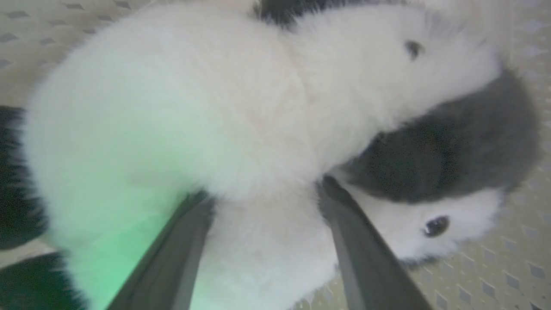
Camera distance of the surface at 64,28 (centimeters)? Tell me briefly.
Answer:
Around 10 cm.
